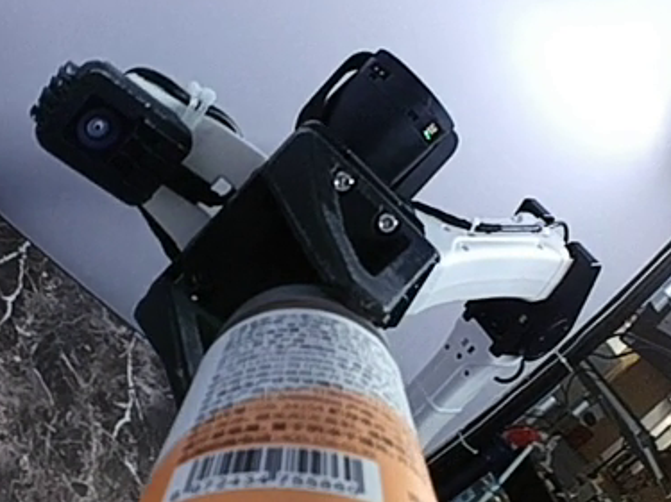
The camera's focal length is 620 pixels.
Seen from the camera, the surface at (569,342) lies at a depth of 910 millimetres.
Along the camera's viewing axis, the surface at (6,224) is 654 millimetres out.
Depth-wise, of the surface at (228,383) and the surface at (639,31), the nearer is the surface at (228,383).
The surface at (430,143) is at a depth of 301 millimetres.
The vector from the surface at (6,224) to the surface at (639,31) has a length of 863 millimetres.
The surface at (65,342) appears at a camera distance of 596 millimetres.
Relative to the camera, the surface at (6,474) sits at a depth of 408 millimetres.
